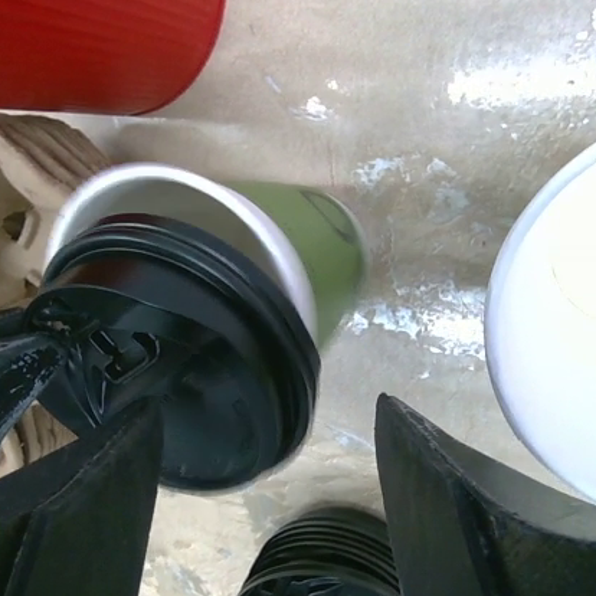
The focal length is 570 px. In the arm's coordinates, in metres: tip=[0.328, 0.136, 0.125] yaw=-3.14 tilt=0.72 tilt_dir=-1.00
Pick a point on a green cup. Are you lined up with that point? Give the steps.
Green cup: at (297, 226)
Where the gripper would land if lowered straight down: (266, 408)
Offset right in the image ≈ -0.006 m (as if seen from straight overhead; perspective puts the point's pixel right of the landing spot)
Offset up in the image ≈ 0.045 m
Image right, in the arm's axes = (cos(yaw), sin(yaw)) = (cos(-3.14), sin(-3.14)) = (-1.000, -0.002)
Image up, in the arm's axes = (-sin(yaw), cos(yaw)) = (0.002, -1.000)
Move = offset right × image right + offset up × image up = -0.006 × (-1.000, -0.002) + 0.045 × (0.002, -1.000) = (0.006, -0.045) m
New position = tip + move = (0.328, 0.136) + (0.006, -0.045) = (0.334, 0.091) m
Length of the move = √(0.006² + (-0.045)²) = 0.045 m
Lined up (within 0.02 m)? 0.045 ≥ 0.02, so no
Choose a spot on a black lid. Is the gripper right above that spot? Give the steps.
Black lid: at (176, 320)
Where the gripper would land if lowered straight down: (266, 408)
Offset right in the image ≈ -0.014 m
Offset up in the image ≈ 0.027 m
Image right, in the arm's axes = (cos(yaw), sin(yaw)) = (cos(-3.14), sin(-3.14)) = (-1.000, -0.002)
Image up, in the arm's axes = (-sin(yaw), cos(yaw)) = (0.002, -1.000)
Move = offset right × image right + offset up × image up = -0.014 × (-1.000, -0.002) + 0.027 × (0.002, -1.000) = (0.014, -0.027) m
New position = tip + move = (0.328, 0.136) + (0.014, -0.027) = (0.342, 0.109) m
Length of the move = √(0.014² + (-0.027)²) = 0.030 m
Lined up (within 0.02 m)? 0.030 ≥ 0.02, so no
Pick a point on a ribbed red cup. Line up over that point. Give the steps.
Ribbed red cup: at (82, 49)
Where the gripper would land if lowered straight down: (266, 408)
Offset right in the image ≈ -0.085 m
Offset up in the image ≈ 0.099 m
Image right, in the arm's axes = (cos(yaw), sin(yaw)) = (cos(-3.14), sin(-3.14)) = (-1.000, -0.002)
Image up, in the arm's axes = (-sin(yaw), cos(yaw)) = (0.002, -1.000)
Move = offset right × image right + offset up × image up = -0.085 × (-1.000, -0.002) + 0.099 × (0.002, -1.000) = (0.085, -0.099) m
New position = tip + move = (0.328, 0.136) + (0.085, -0.099) = (0.413, 0.037) m
Length of the move = √(0.085² + (-0.099)²) = 0.130 m
Lined up before the move (within 0.02 m)? 0.130 ≥ 0.02, so no
